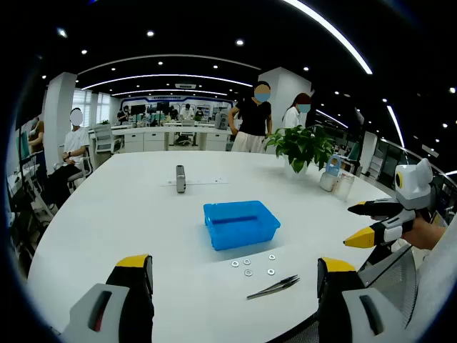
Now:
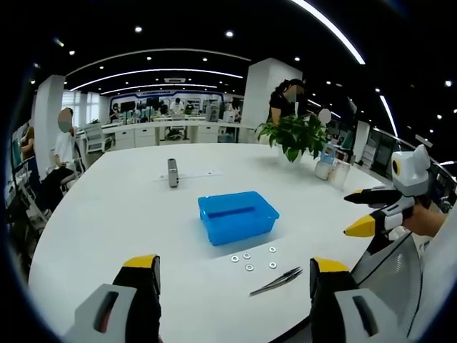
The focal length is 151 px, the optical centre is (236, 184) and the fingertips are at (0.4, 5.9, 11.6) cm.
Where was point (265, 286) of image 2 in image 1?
[262, 291]
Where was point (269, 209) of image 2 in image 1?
[271, 219]
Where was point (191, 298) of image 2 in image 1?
[190, 298]
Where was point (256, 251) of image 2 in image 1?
[256, 257]
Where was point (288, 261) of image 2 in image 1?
[286, 269]
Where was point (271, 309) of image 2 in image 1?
[266, 313]
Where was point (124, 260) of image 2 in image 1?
[119, 259]
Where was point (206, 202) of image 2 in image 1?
[211, 209]
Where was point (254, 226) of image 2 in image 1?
[256, 234]
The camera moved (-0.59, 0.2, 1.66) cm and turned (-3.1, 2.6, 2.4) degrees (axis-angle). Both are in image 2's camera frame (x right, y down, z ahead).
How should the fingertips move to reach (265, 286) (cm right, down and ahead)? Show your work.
In image 1: (262, 291)
Lens distortion: too large to triangulate
Depth by eye ≈ 22.2 cm
Right of the camera ≈ 5.2 cm
Down from the camera ≈ 18.3 cm
From the fingertips = (right, down, depth) − fingertips = (5.2, 18.3, 22.2) − (0.4, 5.9, 11.6) = (4.8, 12.4, 10.6) cm
Would closing now pinch that exact spot? no
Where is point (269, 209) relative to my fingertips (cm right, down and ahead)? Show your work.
In image 1: (271, 219)
Lens distortion: small
Corrected for the turn = (271, 219) rotated by (3.1, -2.6, -2.4) degrees = (265, 209)
Shift in x = 265 − 269 = -4 px, too small to triangulate
Depth by eye ≈ 36.8 cm
Right of the camera ≈ 8.2 cm
Down from the camera ≈ 6.3 cm
From the fingertips = (right, down, depth) − fingertips = (8.2, 6.3, 36.8) − (0.4, 5.9, 11.6) = (7.8, 0.4, 25.2) cm
Would closing now pinch that exact spot? no
